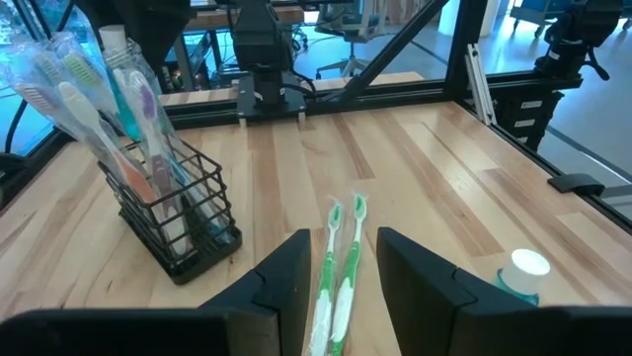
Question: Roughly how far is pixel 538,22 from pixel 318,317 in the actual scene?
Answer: about 175.8 in

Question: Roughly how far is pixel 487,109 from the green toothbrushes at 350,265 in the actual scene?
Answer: about 16.4 in

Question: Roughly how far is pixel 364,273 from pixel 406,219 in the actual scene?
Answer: about 3.7 in

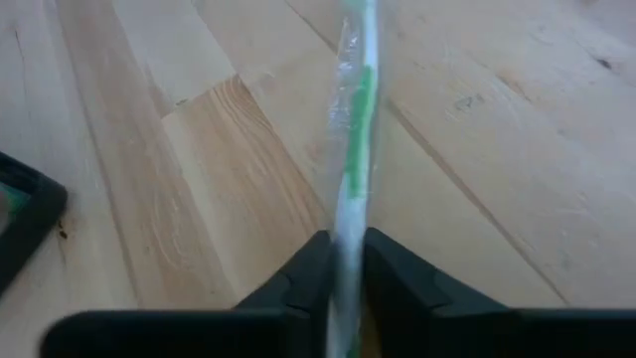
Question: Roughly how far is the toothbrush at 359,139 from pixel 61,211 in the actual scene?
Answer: about 4.9 in

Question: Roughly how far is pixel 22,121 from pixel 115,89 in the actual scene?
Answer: about 2.0 in

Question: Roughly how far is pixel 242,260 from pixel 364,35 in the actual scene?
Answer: about 4.0 in

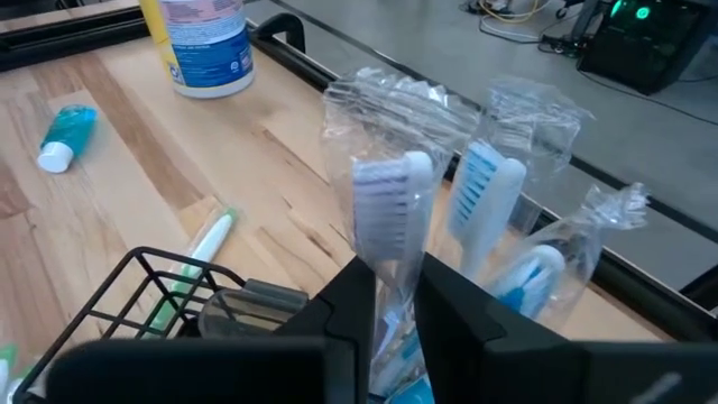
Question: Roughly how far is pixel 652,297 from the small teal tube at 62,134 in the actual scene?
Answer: about 21.7 in

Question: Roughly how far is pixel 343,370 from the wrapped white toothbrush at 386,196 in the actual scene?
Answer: about 1.8 in

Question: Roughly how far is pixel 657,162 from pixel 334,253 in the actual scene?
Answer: about 82.6 in

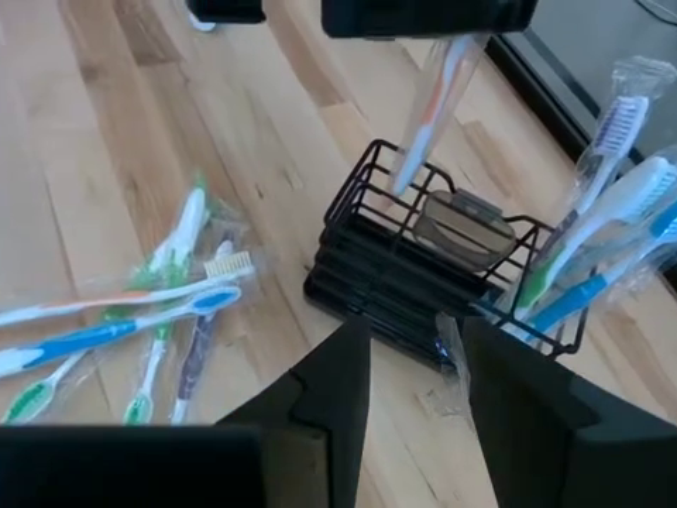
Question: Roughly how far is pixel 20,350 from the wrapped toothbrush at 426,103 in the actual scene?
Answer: about 10.4 in

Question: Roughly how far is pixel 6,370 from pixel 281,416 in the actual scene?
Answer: about 11.0 in

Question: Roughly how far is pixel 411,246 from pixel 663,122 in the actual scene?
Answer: about 87.8 in

